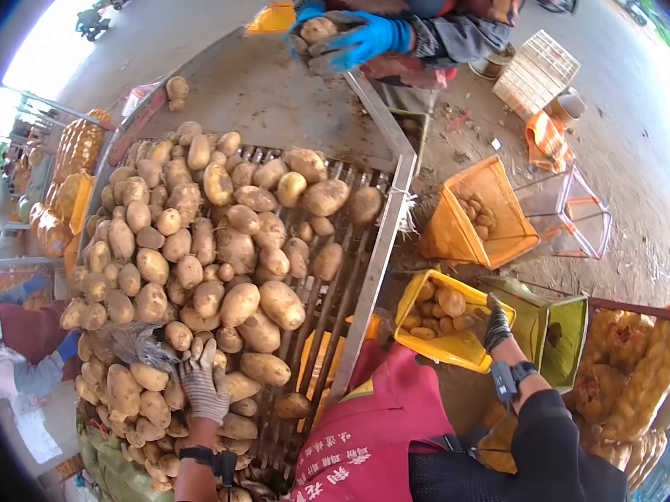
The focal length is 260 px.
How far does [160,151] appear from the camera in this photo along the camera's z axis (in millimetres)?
461

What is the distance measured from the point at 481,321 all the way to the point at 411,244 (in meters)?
0.665

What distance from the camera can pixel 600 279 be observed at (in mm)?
932

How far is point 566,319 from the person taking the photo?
64.1 cm

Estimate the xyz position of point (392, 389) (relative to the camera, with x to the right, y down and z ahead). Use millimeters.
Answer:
(93, 235, 380)

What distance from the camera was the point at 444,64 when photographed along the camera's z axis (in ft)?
1.180

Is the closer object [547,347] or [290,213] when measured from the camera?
[290,213]

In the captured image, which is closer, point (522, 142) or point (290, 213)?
point (290, 213)

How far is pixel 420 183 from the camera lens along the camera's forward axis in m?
1.176

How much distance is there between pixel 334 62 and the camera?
0.301 meters

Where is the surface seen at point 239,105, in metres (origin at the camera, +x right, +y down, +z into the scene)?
(-0.249, -0.371, 0.550)

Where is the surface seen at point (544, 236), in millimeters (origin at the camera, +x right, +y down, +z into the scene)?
(820, -63, 761)

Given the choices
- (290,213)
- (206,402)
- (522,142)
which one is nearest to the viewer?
(206,402)

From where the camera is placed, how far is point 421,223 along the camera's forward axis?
47.36 inches

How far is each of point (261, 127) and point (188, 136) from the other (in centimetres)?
18.3

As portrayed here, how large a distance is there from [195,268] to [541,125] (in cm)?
170.9

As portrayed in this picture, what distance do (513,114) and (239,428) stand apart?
1.910 metres

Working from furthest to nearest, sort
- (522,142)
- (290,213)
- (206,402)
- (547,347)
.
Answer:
1. (522,142)
2. (547,347)
3. (290,213)
4. (206,402)

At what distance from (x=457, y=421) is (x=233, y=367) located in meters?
1.421

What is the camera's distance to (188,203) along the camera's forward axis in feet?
1.372

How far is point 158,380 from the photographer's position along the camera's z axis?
0.347 m

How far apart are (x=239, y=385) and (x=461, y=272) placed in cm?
111.9
